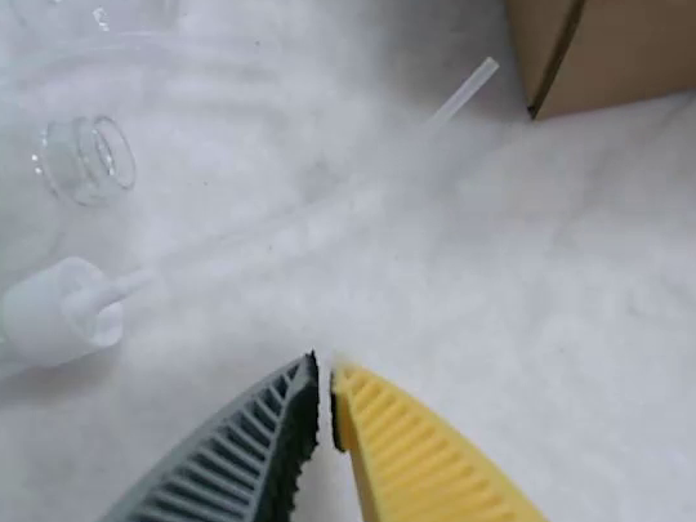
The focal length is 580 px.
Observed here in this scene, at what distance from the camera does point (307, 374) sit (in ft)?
0.417

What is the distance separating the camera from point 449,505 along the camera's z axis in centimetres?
9.1

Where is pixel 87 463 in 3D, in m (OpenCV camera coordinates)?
(-0.078, 0.061, 0.175)

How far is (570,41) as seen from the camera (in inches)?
5.08

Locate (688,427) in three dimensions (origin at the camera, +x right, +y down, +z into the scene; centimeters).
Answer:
(8.9, 4.3, 14.9)

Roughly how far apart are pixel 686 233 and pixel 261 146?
4.98 inches

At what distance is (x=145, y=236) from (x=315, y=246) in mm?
56

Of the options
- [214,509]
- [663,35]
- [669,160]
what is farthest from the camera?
[669,160]

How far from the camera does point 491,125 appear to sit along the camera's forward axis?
17.5 centimetres

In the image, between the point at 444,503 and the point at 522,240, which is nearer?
the point at 444,503

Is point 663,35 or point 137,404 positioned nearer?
point 663,35

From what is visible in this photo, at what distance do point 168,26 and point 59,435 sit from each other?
5.27 inches

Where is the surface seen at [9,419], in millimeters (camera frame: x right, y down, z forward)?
(-105, 49, 182)

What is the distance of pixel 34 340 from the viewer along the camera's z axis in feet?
0.550

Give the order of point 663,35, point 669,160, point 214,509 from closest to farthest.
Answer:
point 214,509, point 663,35, point 669,160

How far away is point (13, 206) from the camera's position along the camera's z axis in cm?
18.6

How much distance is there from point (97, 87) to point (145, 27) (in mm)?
25

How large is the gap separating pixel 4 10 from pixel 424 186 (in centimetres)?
15.4

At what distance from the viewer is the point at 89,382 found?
0.178 meters

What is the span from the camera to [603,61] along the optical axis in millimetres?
139

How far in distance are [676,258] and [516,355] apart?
51 mm

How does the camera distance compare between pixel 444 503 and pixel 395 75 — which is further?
pixel 395 75

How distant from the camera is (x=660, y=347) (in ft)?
0.506
